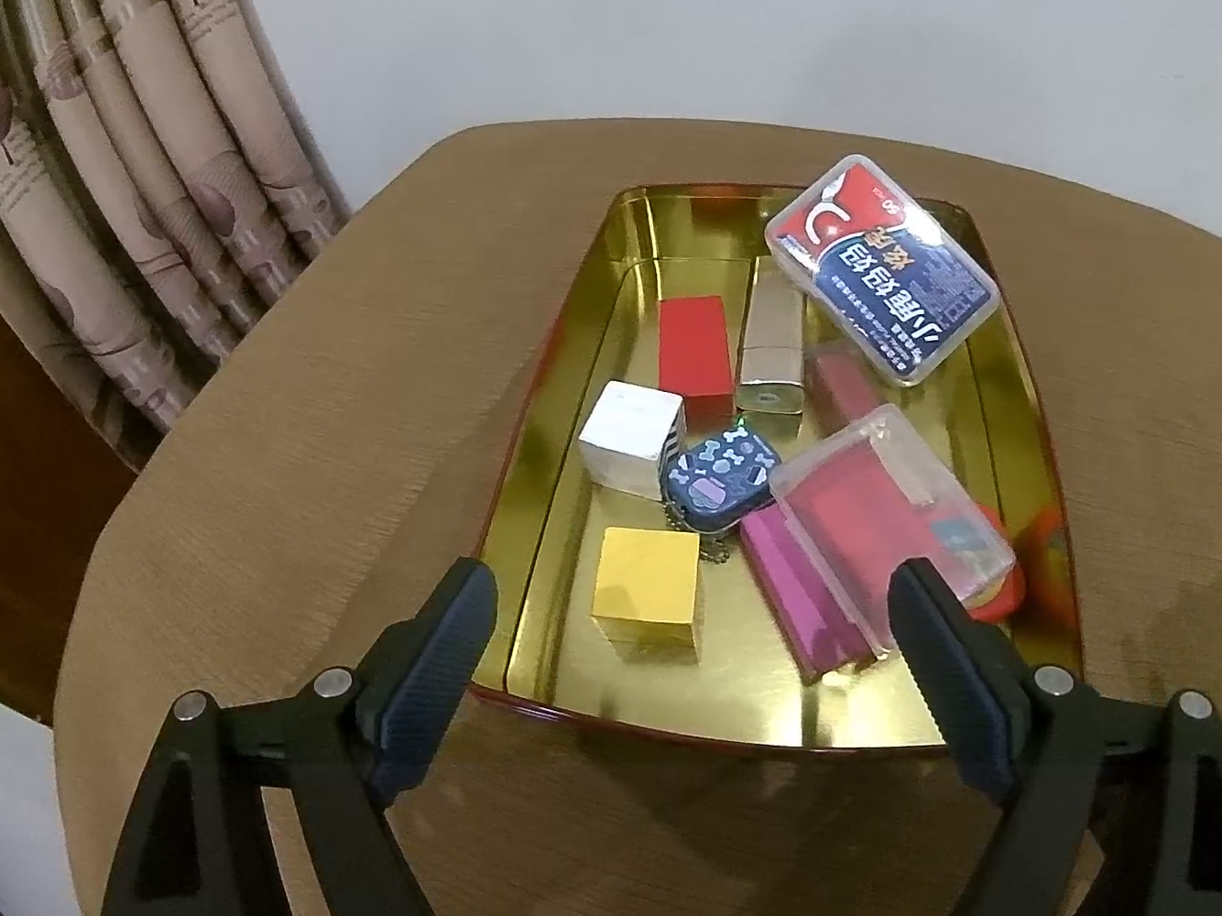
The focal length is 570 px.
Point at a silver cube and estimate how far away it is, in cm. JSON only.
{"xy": [629, 436], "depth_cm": 20.0}
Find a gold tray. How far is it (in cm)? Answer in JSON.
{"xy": [550, 486], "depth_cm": 20.9}
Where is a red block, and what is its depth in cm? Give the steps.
Position in the image: (693, 355)
Opposite edges: (659, 358), (728, 358)
Span in pixels = 728 - 659 = 69 px
True span ~ 2.9 cm
Distance from the camera = focal length * true span / span in pixels = 570 * 2.9 / 69 = 24.0 cm
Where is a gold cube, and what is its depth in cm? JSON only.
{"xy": [650, 605], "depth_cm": 15.9}
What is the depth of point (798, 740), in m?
0.167
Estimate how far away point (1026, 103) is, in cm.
32.2
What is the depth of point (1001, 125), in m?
0.344
